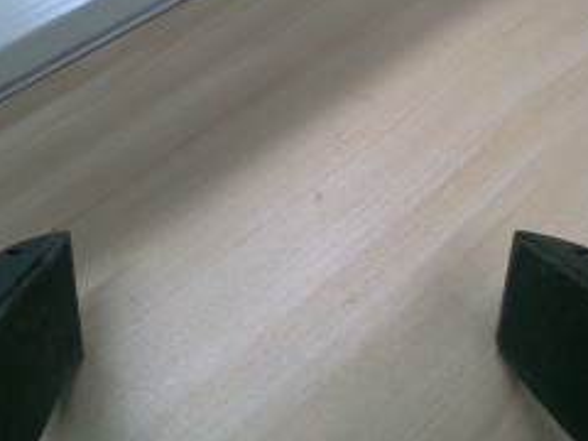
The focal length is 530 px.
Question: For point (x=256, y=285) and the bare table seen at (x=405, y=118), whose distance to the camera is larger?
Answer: bare table seen at (x=405, y=118)

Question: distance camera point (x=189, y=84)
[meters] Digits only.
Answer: 0.132

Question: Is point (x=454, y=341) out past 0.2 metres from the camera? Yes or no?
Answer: No.

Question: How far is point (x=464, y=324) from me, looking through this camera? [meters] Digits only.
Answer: 0.108

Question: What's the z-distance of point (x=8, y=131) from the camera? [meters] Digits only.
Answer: 0.120

